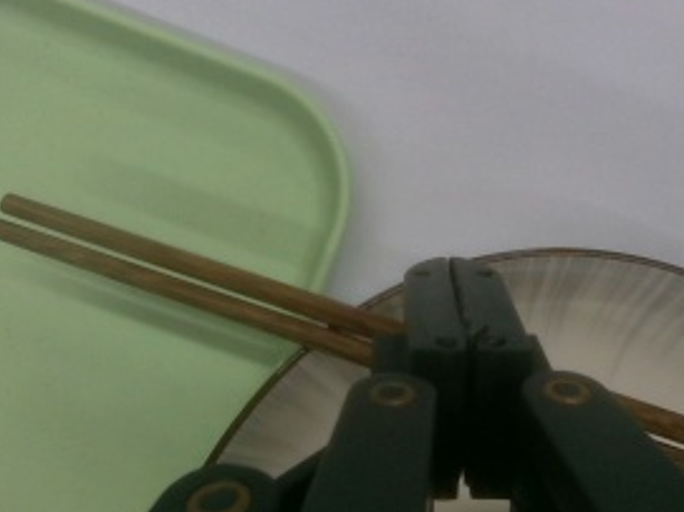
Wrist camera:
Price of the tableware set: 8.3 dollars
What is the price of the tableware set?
The tableware set costs 8.3 dollars.
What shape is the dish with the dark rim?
The dish with the dark rim is round.
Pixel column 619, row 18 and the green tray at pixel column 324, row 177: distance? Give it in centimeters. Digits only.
9.8
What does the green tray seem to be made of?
The green tray seems to be made of plastic.
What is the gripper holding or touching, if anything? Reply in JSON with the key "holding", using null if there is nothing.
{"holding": "chopsticks"}
